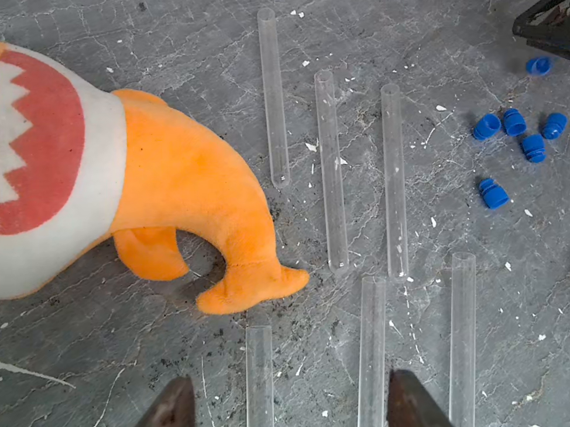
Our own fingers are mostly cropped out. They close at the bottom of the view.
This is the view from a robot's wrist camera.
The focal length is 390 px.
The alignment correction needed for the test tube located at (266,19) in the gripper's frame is 2.1 centimetres left and 4.8 centimetres up.
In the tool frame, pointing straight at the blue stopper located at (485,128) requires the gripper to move down.
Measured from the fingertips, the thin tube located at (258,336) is 15.0 centimetres away.
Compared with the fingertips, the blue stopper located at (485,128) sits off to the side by 15.8 centimetres right.
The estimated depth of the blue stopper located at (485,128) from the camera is 32.0 centimetres.
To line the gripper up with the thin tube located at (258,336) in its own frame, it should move 2.0 centimetres left and 10.0 centimetres down.
